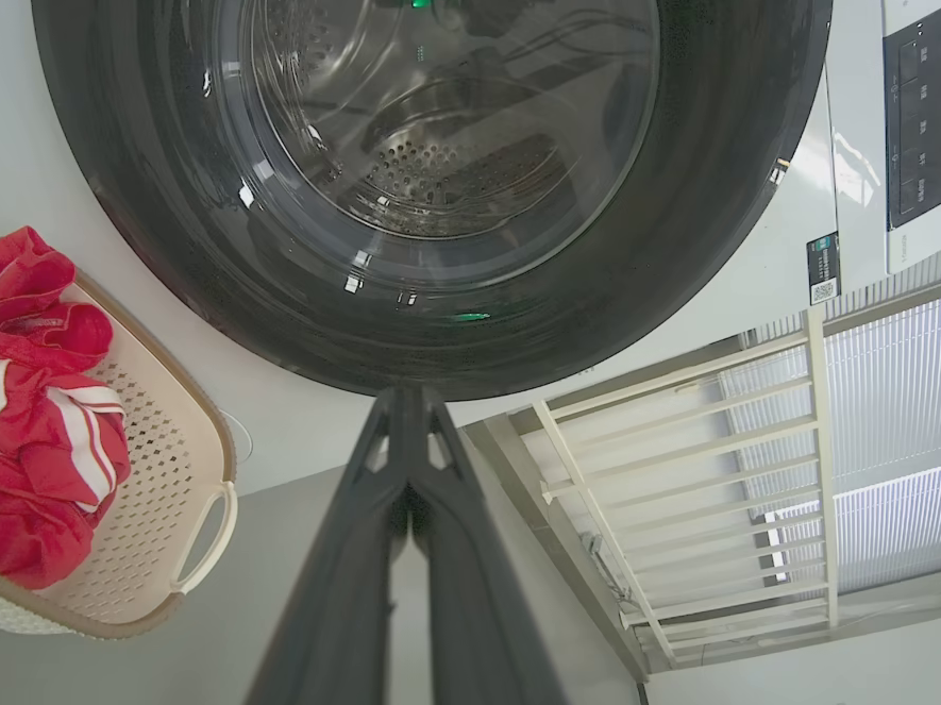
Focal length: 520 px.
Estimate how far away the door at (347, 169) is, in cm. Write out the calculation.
Real size ≈ 50.1 cm
Endpoints: (81, 169), (784, 169)
Apparent size = 784 − 81 = 703 px
Distance from the camera = focal length × real size / apparent size = 520 × 50.1 / 703 = 37.1 cm
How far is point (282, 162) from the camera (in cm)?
39.9
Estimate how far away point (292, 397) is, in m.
0.498
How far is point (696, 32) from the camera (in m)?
0.312
